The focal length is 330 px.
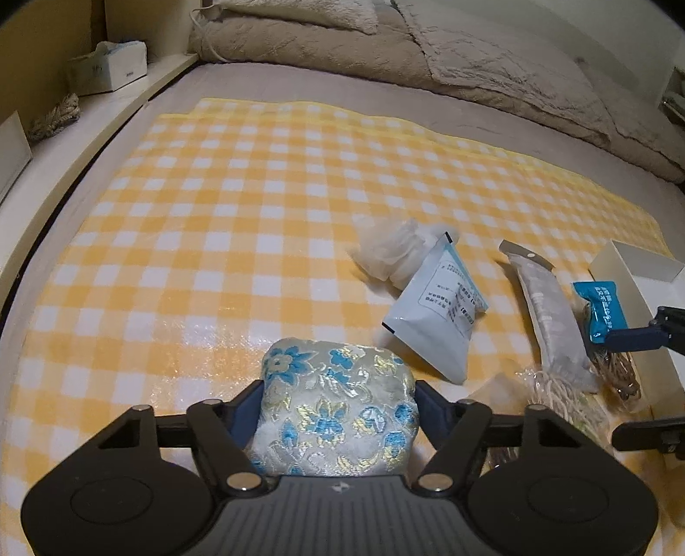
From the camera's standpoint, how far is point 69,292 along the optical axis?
0.546ft

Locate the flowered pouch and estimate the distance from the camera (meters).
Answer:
(336, 407), 0.118 meters

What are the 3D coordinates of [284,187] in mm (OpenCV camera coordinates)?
(-53, -84, 289)

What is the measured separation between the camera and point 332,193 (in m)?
0.298

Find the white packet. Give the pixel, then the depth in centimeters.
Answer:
[441, 324], 18.7 centimeters

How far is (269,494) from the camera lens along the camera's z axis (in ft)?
0.171

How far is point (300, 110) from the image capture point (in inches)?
16.07

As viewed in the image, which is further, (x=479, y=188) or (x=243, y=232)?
(x=479, y=188)

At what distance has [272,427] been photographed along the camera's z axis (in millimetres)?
109

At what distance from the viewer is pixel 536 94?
66.0cm

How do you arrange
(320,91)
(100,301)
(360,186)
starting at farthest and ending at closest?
1. (320,91)
2. (360,186)
3. (100,301)

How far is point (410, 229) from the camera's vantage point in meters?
0.230

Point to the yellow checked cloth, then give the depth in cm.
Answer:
(236, 238), 23.4 cm

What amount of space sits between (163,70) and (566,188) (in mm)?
752

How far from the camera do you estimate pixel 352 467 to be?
101 millimetres

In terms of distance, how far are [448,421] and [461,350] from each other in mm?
99

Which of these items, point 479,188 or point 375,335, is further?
point 479,188

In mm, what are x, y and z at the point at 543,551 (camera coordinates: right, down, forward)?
(34, 43, 30)

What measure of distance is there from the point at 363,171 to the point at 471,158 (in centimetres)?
20.2

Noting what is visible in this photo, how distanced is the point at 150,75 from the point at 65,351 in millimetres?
534
